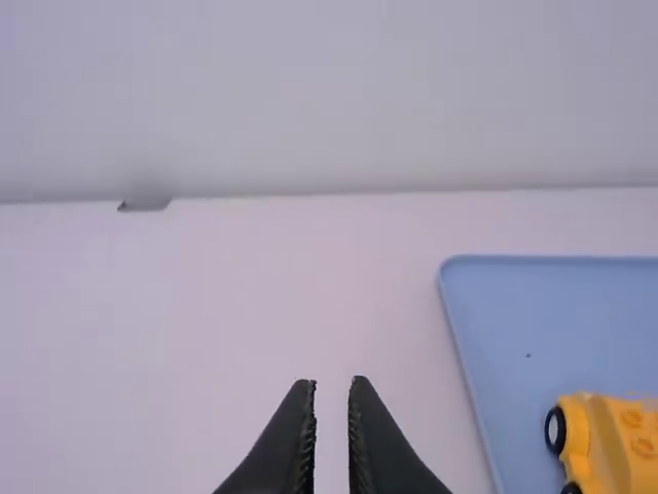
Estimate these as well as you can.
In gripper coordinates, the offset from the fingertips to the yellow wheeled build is 5.9 in to the right, 4.5 in down and 3.3 in forward.
